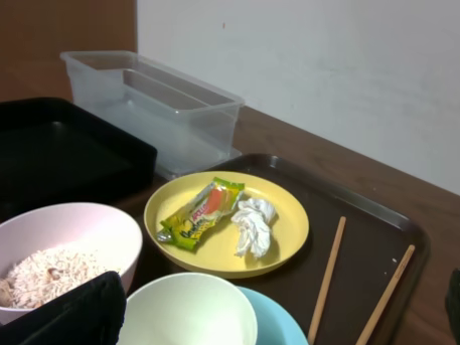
For the next grasp on the small white cup at (191, 317), shift left or shift right?
(a) right
(b) left
b

Forward distance along the tool axis, fingertips to the small white cup at (191, 317)?
(a) 6.1 inches
(b) 3.7 inches
b

Using the camera on the wrist, should the hand be nudged up or down to point right at the small white cup at (191, 317)?
(a) down
(b) up
a

